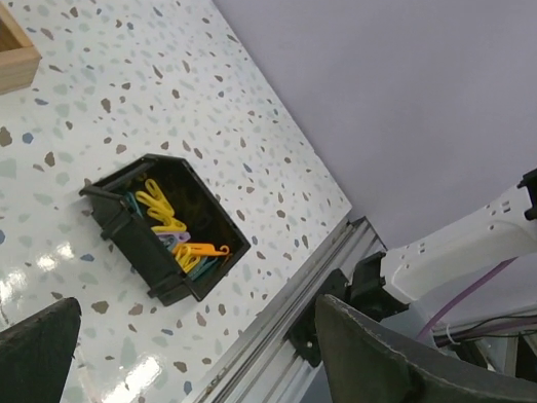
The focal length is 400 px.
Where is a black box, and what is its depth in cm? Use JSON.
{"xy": [209, 225], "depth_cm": 52.9}
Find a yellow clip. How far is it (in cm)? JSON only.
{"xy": [196, 249], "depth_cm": 51.0}
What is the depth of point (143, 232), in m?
0.434
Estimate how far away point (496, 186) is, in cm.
70.4
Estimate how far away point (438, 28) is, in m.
0.655
